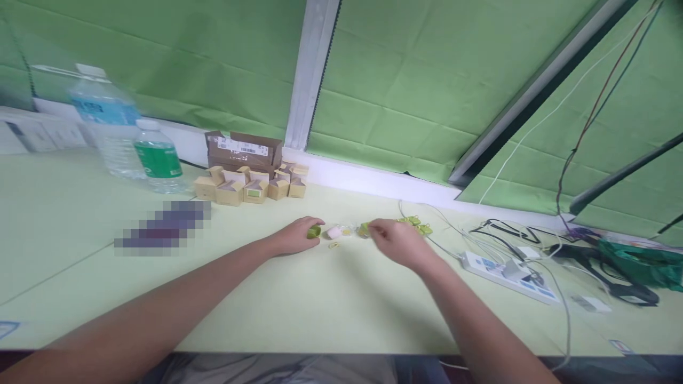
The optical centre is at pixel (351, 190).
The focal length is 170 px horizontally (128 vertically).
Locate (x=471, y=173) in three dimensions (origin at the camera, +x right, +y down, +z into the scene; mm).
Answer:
(563, -107, 802)

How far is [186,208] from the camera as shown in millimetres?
391

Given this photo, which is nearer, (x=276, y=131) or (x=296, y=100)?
(x=296, y=100)

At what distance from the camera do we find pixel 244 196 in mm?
486

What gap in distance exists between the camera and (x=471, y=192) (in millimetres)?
800

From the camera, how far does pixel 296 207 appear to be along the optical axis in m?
0.542

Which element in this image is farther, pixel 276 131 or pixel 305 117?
pixel 276 131

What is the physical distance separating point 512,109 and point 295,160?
34.01 inches

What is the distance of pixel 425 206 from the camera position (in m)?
0.790

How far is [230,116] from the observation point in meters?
0.660

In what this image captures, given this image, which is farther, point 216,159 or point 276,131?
point 276,131

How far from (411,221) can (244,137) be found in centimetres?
65.9

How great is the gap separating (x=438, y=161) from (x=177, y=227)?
0.960m

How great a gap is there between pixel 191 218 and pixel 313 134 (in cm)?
52.8

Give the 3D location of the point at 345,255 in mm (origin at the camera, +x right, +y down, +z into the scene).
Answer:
(-14, 208, 408)

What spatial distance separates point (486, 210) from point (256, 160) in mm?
1066

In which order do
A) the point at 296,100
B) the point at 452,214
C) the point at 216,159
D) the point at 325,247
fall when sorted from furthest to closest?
the point at 452,214, the point at 296,100, the point at 216,159, the point at 325,247

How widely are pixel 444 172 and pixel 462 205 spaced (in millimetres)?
234

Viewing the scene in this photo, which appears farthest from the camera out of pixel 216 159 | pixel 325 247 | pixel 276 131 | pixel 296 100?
pixel 276 131

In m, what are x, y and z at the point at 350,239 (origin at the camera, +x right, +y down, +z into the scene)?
(0.000, 0.177, 0.462)

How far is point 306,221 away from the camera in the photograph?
0.400 meters

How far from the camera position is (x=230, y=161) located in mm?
487

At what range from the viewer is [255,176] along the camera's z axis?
19.57 inches
